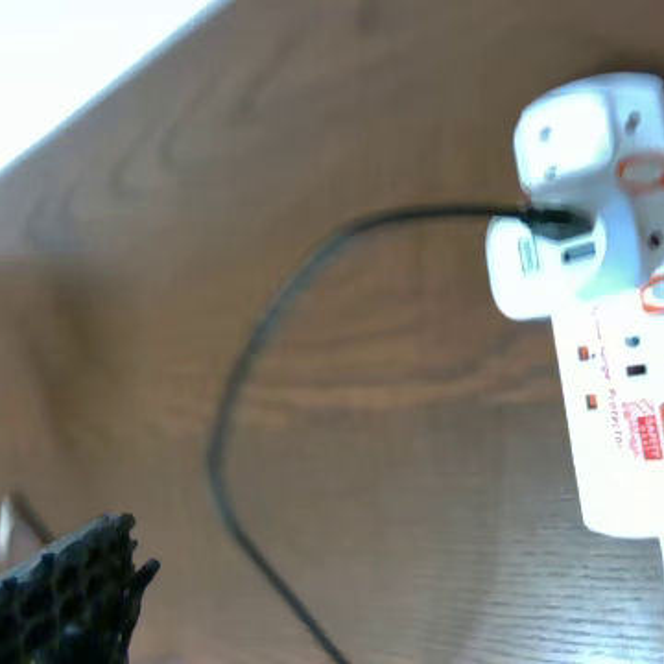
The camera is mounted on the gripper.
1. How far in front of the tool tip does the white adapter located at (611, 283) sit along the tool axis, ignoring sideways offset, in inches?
Around 6.1 inches to go.
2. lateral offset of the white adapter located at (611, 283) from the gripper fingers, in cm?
I'd say 8.1 centimeters to the right.
